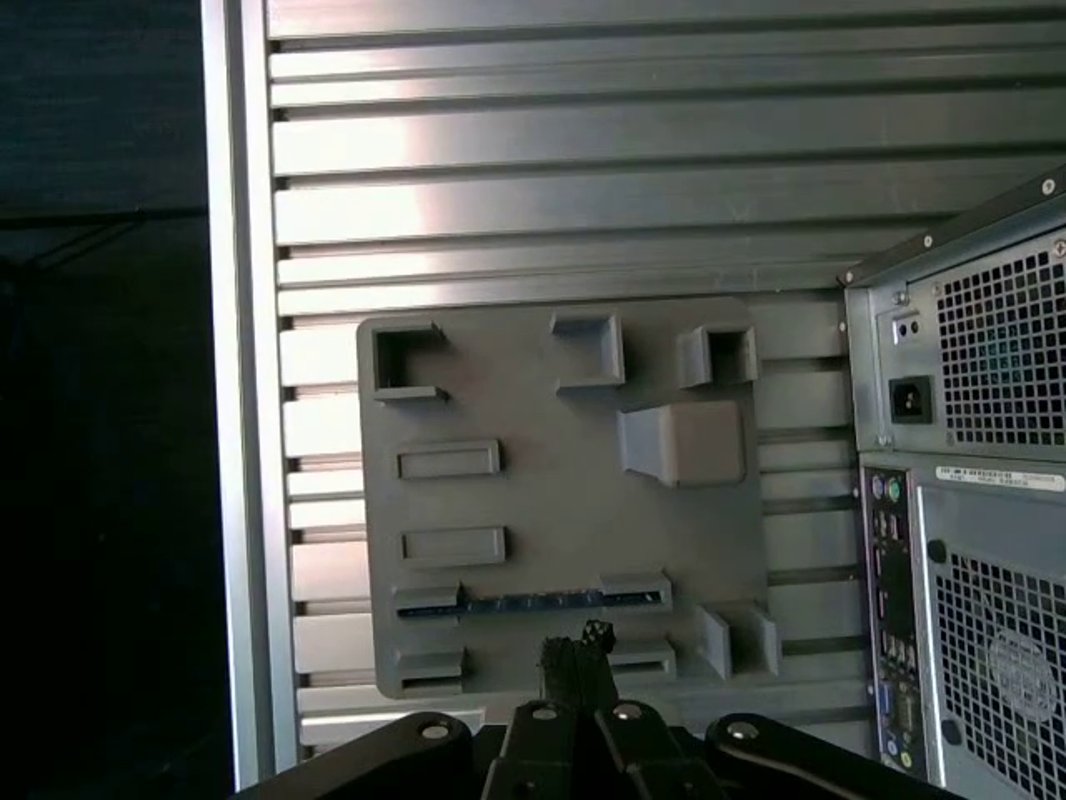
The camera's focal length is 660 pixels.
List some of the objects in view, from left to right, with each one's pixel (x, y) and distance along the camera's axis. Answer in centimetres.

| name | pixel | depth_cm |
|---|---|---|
| gray plastic block | [392, 344] | 35.3 |
| gray plastic block | [418, 674] | 33.6 |
| gray plastic block | [443, 595] | 33.9 |
| gray plastic block | [455, 547] | 35.2 |
| gray plastic block | [475, 457] | 35.3 |
| gray plastic board | [533, 474] | 36.2 |
| gray plastic block | [597, 337] | 36.2 |
| gray plastic block | [645, 660] | 33.9 |
| gray plastic block | [650, 592] | 34.2 |
| gray plastic block | [695, 444] | 22.6 |
| gray plastic block | [707, 354] | 32.8 |
| gray plastic block | [737, 639] | 34.6 |
| metal computer case | [958, 332] | 29.6 |

